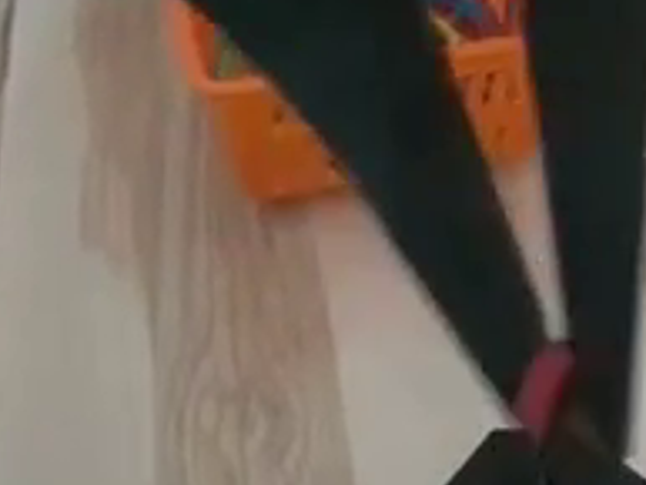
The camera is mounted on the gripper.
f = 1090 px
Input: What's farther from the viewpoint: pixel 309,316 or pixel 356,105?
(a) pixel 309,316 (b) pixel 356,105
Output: (a) pixel 309,316
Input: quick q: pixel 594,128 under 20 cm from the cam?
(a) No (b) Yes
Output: (b) Yes
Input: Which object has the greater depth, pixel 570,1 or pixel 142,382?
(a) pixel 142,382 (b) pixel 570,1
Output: (a) pixel 142,382
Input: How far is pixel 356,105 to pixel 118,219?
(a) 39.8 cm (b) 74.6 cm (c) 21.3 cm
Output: (c) 21.3 cm
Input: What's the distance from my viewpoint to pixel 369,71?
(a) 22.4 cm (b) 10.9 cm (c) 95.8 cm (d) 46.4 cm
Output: (b) 10.9 cm
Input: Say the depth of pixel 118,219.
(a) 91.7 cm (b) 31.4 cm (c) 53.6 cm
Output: (b) 31.4 cm
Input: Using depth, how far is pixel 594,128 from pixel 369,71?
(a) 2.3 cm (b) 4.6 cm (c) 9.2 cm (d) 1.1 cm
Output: (a) 2.3 cm
